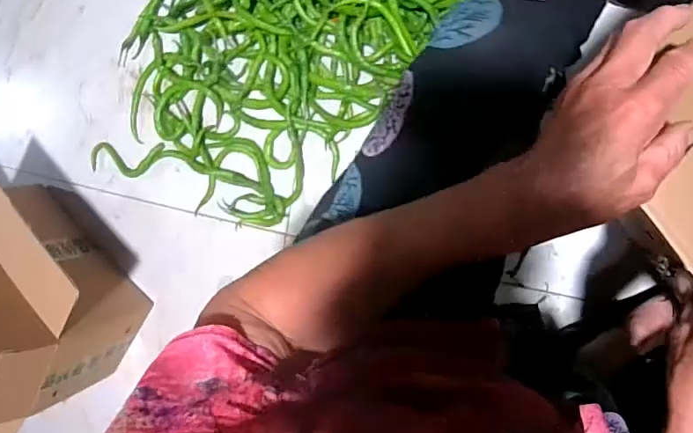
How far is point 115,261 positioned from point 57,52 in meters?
0.441

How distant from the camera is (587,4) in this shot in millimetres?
431

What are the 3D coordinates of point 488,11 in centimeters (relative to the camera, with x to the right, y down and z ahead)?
(9.5, -13.8, 33.8)

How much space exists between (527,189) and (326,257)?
0.429 feet

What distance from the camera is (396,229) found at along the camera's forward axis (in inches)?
12.59

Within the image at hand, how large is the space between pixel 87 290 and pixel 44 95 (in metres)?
0.427

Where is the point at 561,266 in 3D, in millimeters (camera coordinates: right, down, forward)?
(304, 71, 723)

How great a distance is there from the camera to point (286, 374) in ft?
1.040

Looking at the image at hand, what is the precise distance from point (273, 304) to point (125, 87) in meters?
0.708

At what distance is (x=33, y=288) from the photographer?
67.3cm

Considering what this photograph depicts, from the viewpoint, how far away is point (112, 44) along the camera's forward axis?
2.917 ft

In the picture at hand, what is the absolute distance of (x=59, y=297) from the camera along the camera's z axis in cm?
66.4

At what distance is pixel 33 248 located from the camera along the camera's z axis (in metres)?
0.673

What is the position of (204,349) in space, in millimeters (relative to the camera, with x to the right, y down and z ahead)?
(-82, 77, 300)

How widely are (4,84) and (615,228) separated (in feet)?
3.940

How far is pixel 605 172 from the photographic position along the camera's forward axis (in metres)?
0.266

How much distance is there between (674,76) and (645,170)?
2.22 inches

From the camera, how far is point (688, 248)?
14.64 inches
